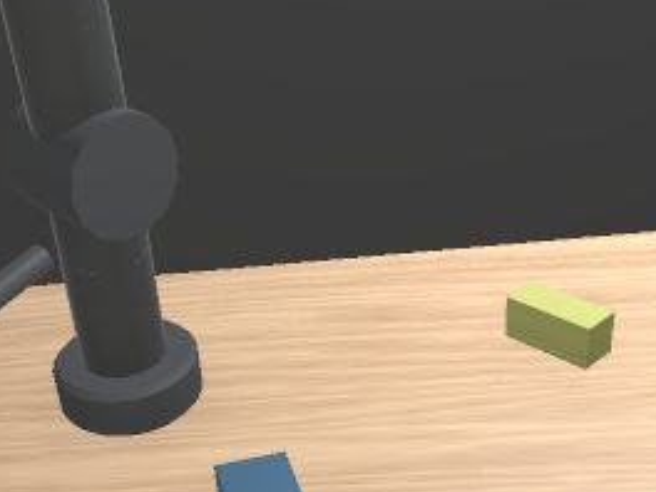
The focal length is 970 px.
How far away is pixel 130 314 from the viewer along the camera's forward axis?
593mm

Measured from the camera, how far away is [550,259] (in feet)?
2.580

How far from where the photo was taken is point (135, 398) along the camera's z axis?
59.6 cm

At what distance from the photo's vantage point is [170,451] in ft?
1.962

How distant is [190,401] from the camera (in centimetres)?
62.8

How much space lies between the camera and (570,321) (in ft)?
2.136

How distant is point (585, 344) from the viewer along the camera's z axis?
2.130 ft

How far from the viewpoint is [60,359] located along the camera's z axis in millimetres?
632
